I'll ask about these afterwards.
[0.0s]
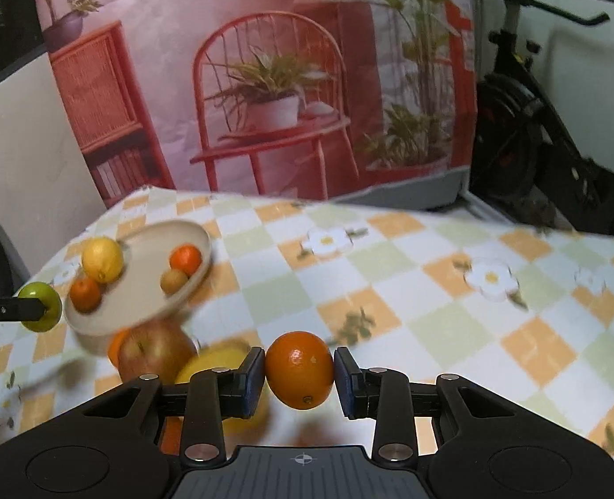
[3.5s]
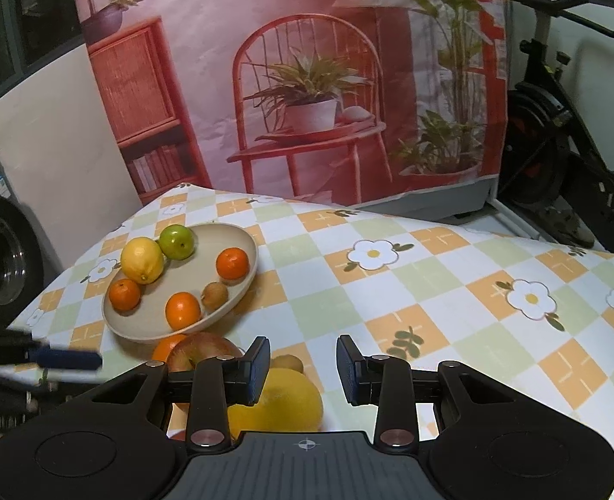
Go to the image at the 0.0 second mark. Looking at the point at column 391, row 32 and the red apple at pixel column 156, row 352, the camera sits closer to the red apple at pixel column 156, row 352.
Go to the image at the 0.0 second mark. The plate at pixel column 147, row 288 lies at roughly 34.0 centimeters from the camera.
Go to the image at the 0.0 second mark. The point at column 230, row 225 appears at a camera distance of 43.4 centimeters.
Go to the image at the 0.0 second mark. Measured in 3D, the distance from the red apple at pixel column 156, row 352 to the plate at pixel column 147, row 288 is 16.1 centimeters.
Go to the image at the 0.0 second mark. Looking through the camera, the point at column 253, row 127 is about 84.6 centimeters away.
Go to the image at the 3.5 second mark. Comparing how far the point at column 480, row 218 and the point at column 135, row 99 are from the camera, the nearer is the point at column 135, row 99.
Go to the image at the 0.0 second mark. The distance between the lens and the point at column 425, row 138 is 102.6 centimeters.
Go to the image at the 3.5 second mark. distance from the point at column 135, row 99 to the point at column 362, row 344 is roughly 78.5 centimeters
